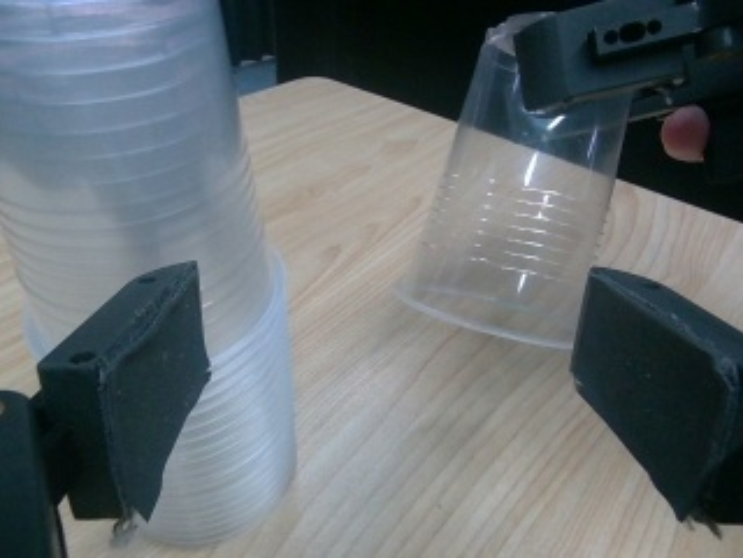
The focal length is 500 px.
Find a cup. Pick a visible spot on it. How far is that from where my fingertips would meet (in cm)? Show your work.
Where the fingertips would meet: at (389, 308), depth ~ 11.2 cm
Cup: at (495, 275), depth ~ 15.2 cm
Ahead = object depth - fingertip depth = 15.2 - 11.2 = 4.0 cm
Right of the fingertips ~ 3.6 cm
Down from the fingertips ~ -0.8 cm
Total distance = sqrt(ahead**2 + right**2 + down**2) = sqrt(4.0**2 + 3.6**2 + (-0.8)**2) = 5.4 cm
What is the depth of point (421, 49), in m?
1.29
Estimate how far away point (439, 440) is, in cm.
21.2
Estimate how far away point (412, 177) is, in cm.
38.9
